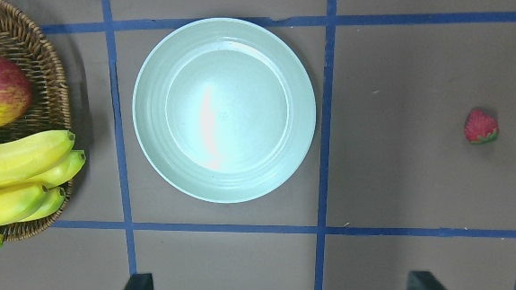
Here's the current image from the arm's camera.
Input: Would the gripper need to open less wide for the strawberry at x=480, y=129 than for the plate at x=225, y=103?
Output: yes
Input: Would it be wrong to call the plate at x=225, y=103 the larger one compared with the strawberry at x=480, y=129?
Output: no
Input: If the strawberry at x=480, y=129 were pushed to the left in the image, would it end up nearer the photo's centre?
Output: yes
